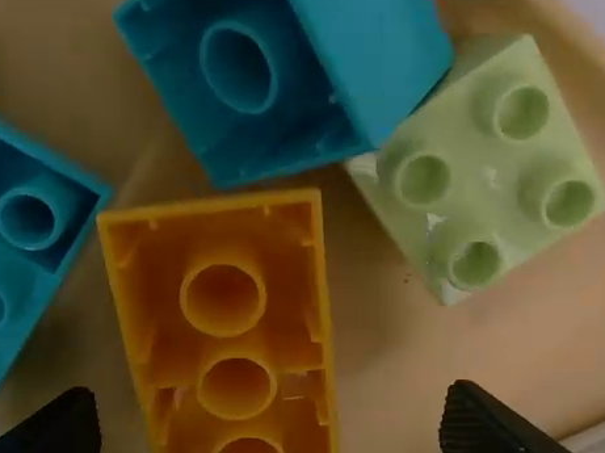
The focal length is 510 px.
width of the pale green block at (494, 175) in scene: 3.1 cm
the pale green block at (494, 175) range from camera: 7.5 cm
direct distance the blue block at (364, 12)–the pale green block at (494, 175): 3.1 cm
